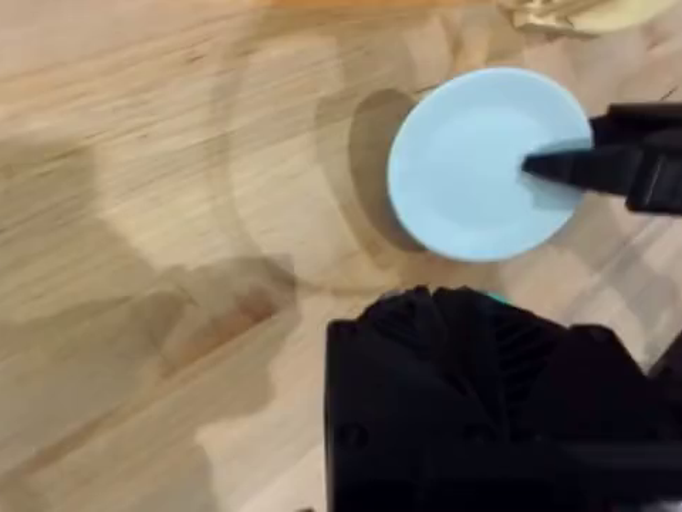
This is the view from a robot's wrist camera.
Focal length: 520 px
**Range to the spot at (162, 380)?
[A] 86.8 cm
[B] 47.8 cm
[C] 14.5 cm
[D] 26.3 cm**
D

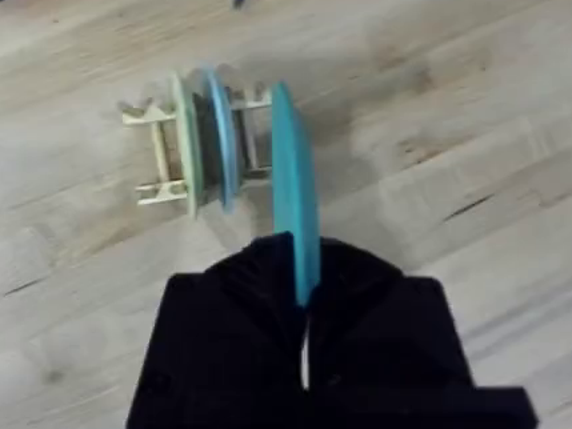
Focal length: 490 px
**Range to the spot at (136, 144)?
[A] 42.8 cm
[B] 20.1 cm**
A

